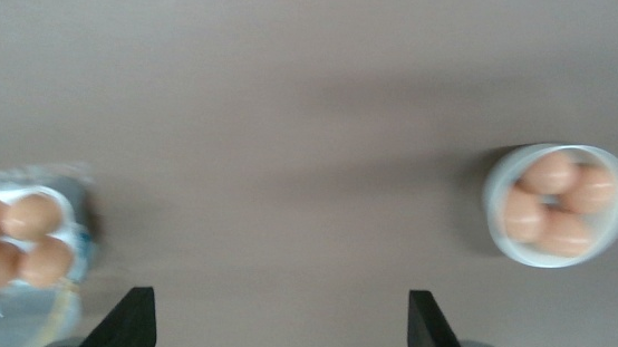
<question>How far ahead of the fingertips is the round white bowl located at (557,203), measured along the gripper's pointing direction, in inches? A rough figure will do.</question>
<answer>The round white bowl located at (557,203): 9 in.</answer>
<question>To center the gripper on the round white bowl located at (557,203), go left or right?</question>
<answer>The answer is right.</answer>
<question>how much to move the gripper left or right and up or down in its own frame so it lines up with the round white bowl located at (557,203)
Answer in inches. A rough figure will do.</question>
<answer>Aligning the claw with the round white bowl located at (557,203) in the end effector's frame takes 9 in right and 1 in down.</answer>
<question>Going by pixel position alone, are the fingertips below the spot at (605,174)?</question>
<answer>Yes.</answer>
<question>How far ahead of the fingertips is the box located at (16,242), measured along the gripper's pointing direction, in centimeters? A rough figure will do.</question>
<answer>About 23 cm, forward only.</answer>
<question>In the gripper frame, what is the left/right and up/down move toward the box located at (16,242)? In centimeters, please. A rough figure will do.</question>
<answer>The sideways and vertical offset from the gripper's axis to the box located at (16,242) is 26 cm left and 6 cm down.</answer>
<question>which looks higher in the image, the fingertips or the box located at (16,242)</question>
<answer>In the image, the box located at (16,242) appears higher than the fingertips.</answer>
